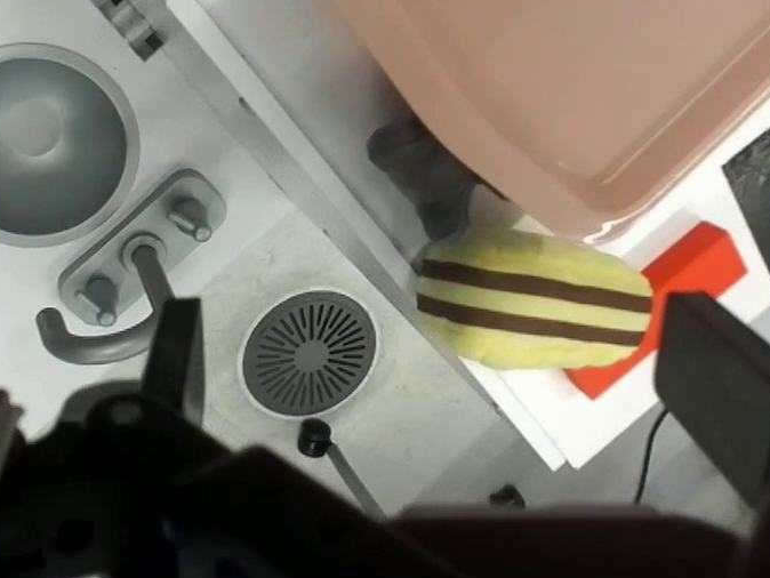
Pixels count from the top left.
From the camera's viewpoint, would 'go right of the yellow striped plush' be a good hint for finding the red block at (698, 267)? -> yes
If the photo were cut vertically halfway between the red block at (698, 267) and the yellow striped plush, would the red block at (698, 267) be on the right or left piece? -> right
If a label said the grey bowl at (27, 121) is longer than the yellow striped plush, would the label be inaccurate? -> no
Which would need a bigger patch of clear table to be put down, the grey bowl at (27, 121) or the yellow striped plush? -> the grey bowl
